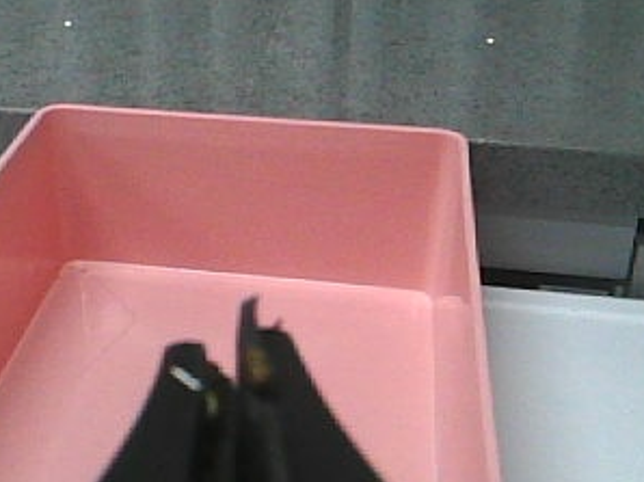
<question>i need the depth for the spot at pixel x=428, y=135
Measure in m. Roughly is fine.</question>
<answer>0.57 m</answer>
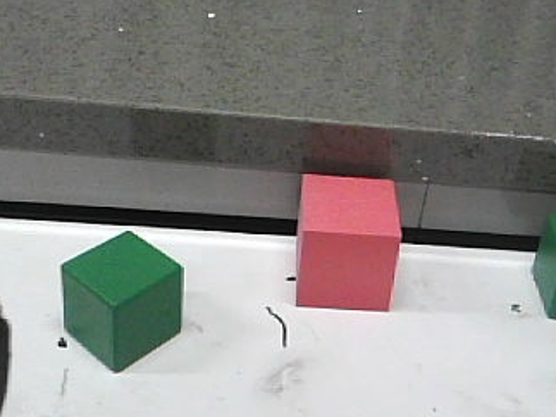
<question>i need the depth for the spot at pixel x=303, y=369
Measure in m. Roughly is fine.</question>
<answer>0.49 m</answer>
